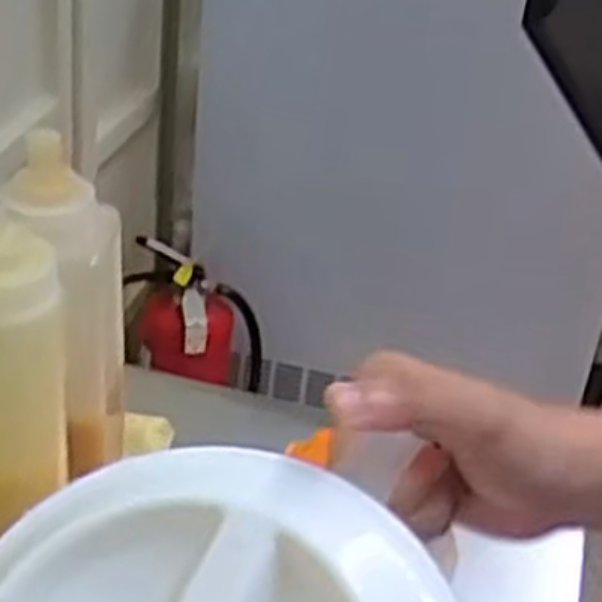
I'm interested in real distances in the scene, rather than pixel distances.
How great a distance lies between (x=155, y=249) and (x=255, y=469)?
51.59 inches

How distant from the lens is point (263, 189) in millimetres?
1948

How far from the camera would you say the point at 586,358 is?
2.563m

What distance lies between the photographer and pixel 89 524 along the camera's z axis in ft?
1.033

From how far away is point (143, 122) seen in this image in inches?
61.53

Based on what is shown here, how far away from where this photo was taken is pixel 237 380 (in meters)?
1.737

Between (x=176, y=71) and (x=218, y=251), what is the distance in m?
0.471

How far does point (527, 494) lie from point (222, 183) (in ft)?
5.244

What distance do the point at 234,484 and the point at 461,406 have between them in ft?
0.230

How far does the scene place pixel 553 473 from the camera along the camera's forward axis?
357 millimetres

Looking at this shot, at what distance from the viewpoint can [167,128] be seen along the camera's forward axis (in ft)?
5.469

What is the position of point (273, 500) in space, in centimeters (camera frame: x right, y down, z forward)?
(-0.8, 5.6, 31.3)

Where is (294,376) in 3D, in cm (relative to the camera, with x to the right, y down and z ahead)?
(-1.0, 11.8, 176.7)

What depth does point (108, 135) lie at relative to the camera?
1518 millimetres

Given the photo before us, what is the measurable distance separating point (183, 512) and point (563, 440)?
0.124m

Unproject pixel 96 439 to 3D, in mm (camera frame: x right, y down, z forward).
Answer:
(-126, 85, 680)

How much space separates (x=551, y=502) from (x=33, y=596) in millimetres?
166

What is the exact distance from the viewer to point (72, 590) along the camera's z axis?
0.309m
